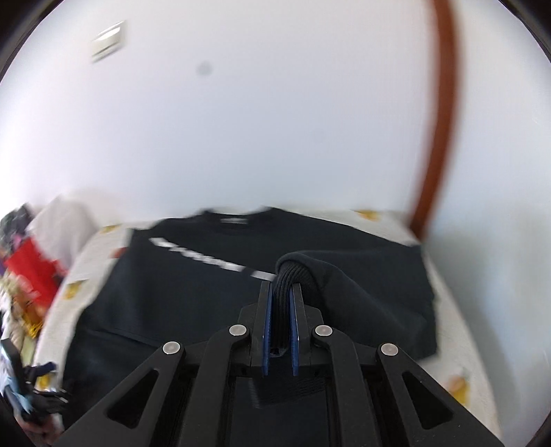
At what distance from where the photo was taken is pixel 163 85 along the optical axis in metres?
0.318

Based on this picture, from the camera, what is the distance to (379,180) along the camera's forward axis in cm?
48.7

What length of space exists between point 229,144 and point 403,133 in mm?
395

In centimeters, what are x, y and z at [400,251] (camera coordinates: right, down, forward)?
(25.3, 5.4, 38.0)

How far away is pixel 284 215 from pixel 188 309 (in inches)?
10.91

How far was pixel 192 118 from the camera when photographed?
0.372m

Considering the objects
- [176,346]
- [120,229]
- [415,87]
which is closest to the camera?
[176,346]

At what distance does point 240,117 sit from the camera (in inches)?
15.09

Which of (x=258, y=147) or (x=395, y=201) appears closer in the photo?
(x=258, y=147)

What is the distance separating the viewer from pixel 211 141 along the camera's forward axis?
0.410m

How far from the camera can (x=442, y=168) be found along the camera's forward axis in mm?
410

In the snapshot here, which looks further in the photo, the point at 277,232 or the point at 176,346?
the point at 277,232

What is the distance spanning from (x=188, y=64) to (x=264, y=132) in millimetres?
218

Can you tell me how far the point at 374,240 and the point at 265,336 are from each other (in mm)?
399

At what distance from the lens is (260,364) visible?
0.062 meters

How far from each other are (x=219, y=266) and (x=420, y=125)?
542 millimetres

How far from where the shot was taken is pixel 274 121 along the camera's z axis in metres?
0.394

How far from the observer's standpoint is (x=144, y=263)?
355 millimetres

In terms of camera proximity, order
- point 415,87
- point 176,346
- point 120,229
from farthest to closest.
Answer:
point 120,229, point 415,87, point 176,346

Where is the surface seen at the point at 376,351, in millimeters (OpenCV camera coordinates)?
(37, 47, 62)

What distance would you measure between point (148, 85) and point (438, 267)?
0.860m

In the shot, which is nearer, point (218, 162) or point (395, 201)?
point (218, 162)

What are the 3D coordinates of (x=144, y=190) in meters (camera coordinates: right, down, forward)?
(-0.328, -0.085, 0.458)
